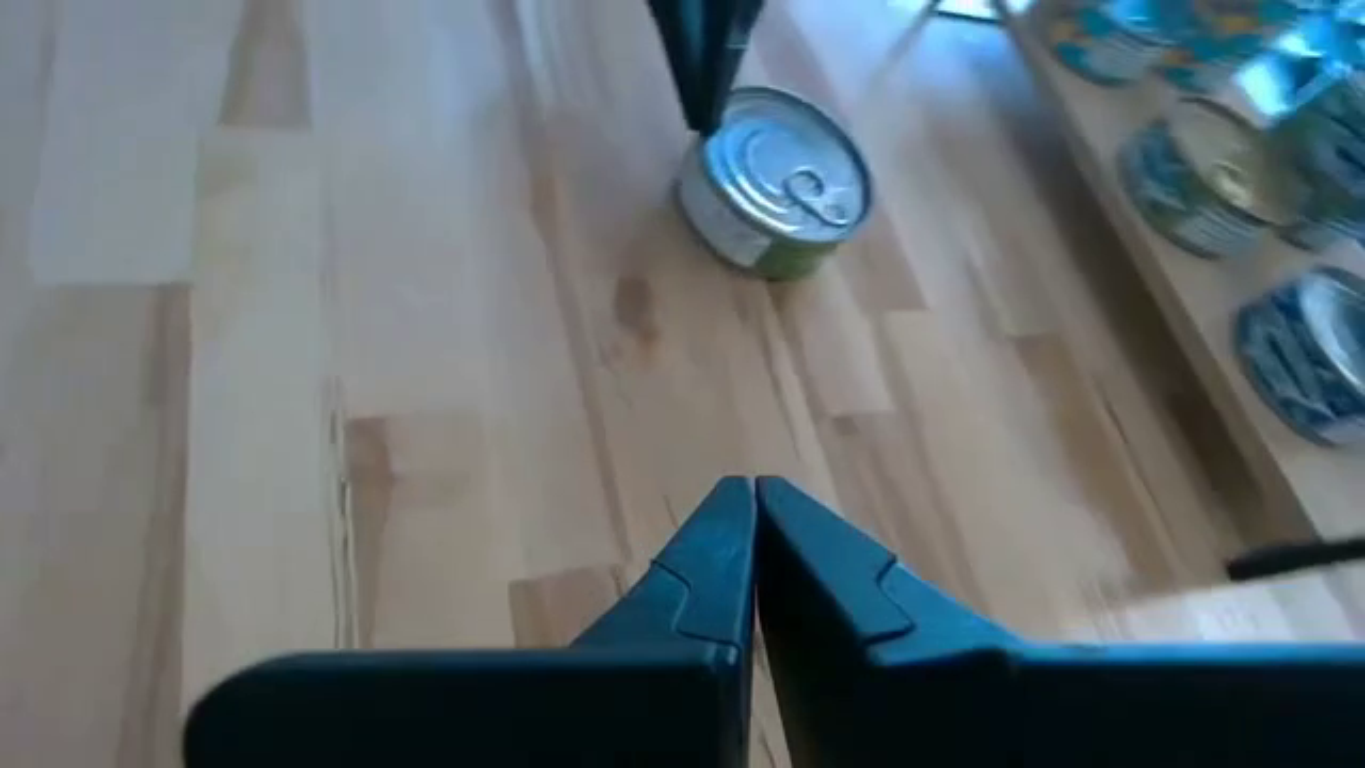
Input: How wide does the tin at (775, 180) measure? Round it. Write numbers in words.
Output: Seven centimetres
